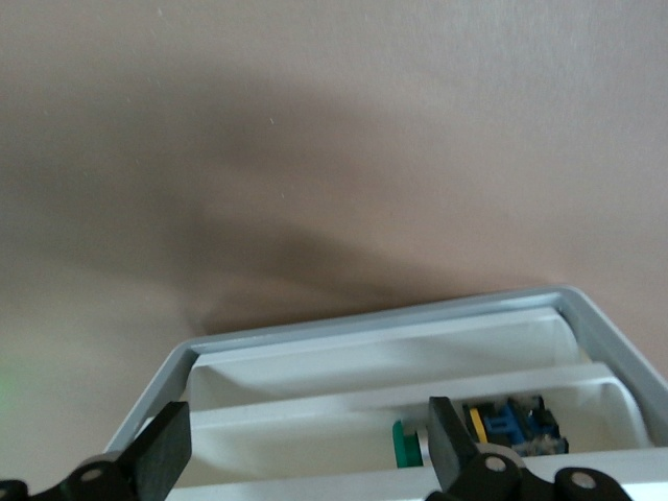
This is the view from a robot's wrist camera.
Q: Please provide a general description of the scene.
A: A white container with long compartments and a grey rim rests on a smooth, brownish-grey surface marked by soft shadows. One compartment holds a few small, colourful items, while the one behind it appears empty. Two black gripper fingers extend into view from the bottom of the photo.
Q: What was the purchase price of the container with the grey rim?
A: The price of the container cannot be determined from the photo.
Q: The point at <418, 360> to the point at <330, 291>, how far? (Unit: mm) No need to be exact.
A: ~75 mm
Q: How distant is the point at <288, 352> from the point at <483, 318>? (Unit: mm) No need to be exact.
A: Around 132 mm, point to point.
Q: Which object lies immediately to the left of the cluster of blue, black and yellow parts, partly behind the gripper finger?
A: A green and white object
